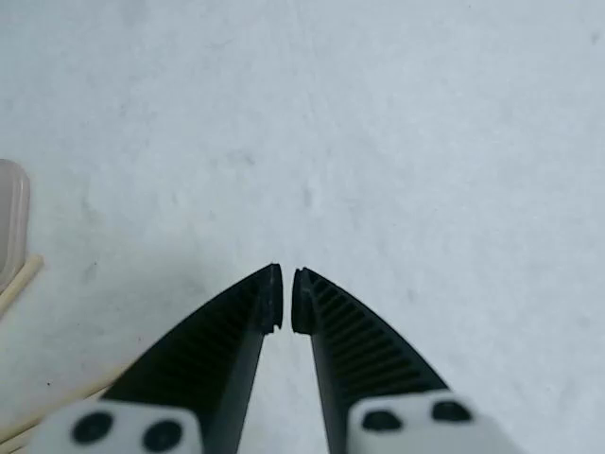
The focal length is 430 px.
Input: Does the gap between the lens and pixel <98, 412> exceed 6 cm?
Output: Yep
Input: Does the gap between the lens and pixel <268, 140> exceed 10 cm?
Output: Yep
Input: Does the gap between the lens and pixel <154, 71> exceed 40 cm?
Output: Nope
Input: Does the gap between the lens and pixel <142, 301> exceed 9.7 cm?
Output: Yep
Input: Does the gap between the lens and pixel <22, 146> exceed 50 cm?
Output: Nope
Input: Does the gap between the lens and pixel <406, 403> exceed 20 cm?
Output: Nope
